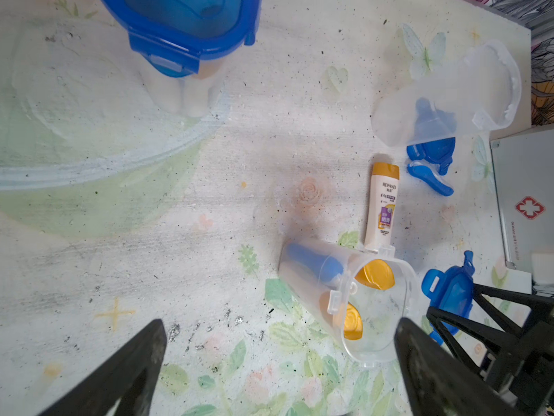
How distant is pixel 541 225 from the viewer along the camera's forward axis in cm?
40.9

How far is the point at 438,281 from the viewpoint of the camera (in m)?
0.278

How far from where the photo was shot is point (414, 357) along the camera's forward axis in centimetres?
8.4

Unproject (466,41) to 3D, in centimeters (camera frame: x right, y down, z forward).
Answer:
(35.4, -29.1, 41.6)

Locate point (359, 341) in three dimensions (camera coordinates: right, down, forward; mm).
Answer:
(67, 102, 190)

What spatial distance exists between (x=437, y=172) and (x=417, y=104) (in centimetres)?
15.7

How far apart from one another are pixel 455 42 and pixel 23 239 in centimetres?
65.8

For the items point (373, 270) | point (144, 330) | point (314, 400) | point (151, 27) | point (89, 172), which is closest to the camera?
point (144, 330)

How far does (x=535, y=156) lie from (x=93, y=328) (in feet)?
2.224

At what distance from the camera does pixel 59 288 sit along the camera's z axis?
22.2 centimetres

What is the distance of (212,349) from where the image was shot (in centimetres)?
27.2

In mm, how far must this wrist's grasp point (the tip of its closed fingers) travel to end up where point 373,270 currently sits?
127

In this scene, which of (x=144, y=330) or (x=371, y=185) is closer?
(x=144, y=330)

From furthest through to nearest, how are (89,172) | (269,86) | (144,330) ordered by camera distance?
(269,86) → (89,172) → (144,330)

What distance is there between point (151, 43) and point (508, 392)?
0.362m

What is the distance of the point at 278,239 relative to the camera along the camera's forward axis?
29.6cm

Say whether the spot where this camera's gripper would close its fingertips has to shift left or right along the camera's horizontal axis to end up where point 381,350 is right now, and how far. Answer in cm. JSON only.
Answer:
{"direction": "right", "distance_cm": 8.2}

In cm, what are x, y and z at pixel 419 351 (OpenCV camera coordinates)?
(4.9, 4.6, 8.0)

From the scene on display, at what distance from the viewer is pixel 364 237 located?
0.344 meters

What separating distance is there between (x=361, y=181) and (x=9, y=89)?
38.5 cm

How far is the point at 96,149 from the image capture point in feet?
0.745

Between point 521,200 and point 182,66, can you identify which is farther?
point 521,200

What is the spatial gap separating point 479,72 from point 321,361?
36.7 centimetres

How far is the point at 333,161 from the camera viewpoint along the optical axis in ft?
1.055

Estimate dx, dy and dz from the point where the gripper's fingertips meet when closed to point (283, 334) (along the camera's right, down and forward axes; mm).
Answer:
(5, 103, 205)

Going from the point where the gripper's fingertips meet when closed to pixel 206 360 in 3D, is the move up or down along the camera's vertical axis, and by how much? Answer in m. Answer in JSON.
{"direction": "down", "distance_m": 0.112}

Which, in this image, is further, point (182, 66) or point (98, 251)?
point (98, 251)
